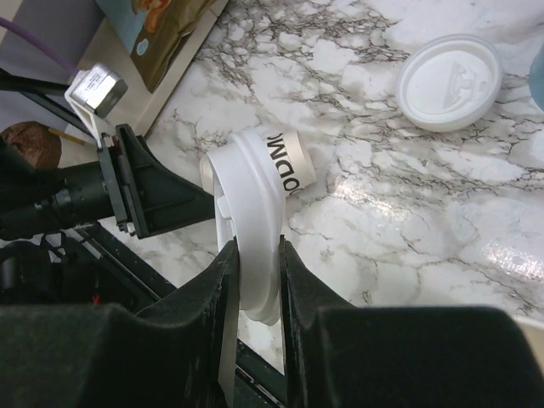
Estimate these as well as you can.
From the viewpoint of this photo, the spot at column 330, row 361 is 3.4 cm away.
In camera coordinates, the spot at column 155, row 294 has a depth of 47.0 cm.
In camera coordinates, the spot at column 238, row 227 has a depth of 12.8 cm.
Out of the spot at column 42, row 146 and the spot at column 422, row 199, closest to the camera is the spot at column 422, row 199.
